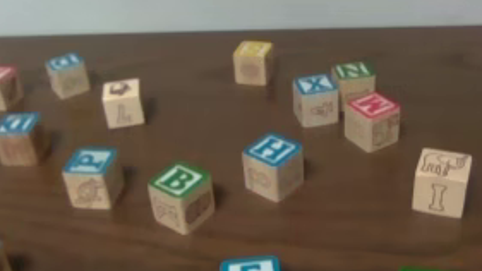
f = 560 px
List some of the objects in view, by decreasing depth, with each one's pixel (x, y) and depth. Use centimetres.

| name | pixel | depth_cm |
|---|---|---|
| wooden alphabet block | [67, 74] | 51.7 |
| wooden alphabet block | [253, 60] | 50.5 |
| wooden alphabet block | [122, 103] | 45.7 |
| wooden alphabet block | [355, 79] | 44.8 |
| wooden alphabet block | [316, 98] | 43.5 |
| wooden alphabet block | [373, 120] | 39.6 |
| wooden alphabet block | [93, 179] | 36.9 |
| wooden alphabet block | [273, 163] | 36.1 |
| wooden alphabet block | [180, 196] | 34.0 |
| wooden alphabet block | [441, 180] | 33.6 |

